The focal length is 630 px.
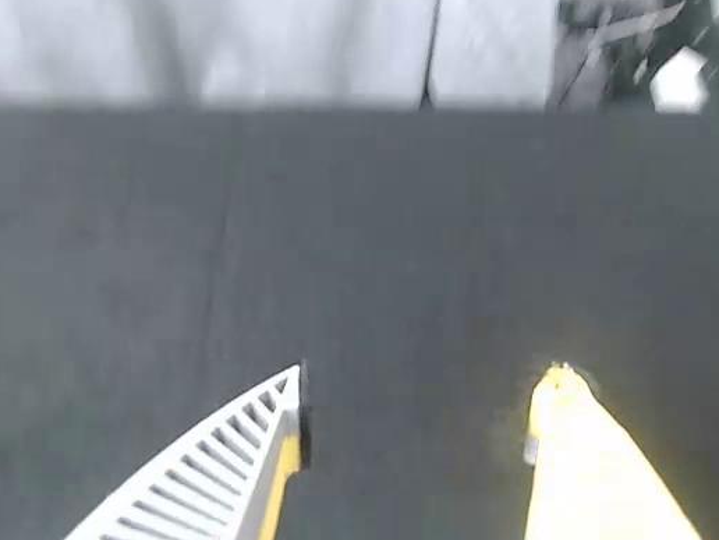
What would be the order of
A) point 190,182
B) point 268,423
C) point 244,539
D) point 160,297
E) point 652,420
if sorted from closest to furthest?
point 244,539 < point 268,423 < point 652,420 < point 160,297 < point 190,182

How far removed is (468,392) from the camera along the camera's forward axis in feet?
1.070

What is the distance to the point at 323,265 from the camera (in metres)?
0.370

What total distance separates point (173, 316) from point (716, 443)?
0.941 feet

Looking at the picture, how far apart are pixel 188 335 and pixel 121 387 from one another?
0.143 ft

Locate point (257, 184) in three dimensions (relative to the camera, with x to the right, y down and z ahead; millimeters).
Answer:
(-65, -54, 403)

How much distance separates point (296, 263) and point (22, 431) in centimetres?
16.9

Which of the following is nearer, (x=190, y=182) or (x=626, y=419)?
(x=626, y=419)

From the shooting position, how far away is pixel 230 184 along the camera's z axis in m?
0.404

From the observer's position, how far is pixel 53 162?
1.366 feet

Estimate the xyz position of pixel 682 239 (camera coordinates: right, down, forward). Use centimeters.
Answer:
(18.6, -1.8, 37.5)

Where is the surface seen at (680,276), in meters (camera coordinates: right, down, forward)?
(0.179, 0.004, 0.361)

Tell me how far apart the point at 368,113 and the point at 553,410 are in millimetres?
349

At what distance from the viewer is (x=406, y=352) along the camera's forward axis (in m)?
0.339

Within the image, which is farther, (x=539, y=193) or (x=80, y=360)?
(x=539, y=193)

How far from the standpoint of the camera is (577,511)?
87 mm

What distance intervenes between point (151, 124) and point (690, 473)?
380mm

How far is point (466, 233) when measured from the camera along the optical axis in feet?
1.250

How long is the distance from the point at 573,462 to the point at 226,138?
0.369 metres

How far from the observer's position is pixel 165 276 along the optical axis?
368mm

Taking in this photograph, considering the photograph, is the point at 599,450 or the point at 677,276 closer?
the point at 599,450

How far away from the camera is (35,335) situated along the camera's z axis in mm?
350

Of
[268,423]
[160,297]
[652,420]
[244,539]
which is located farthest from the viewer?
[160,297]
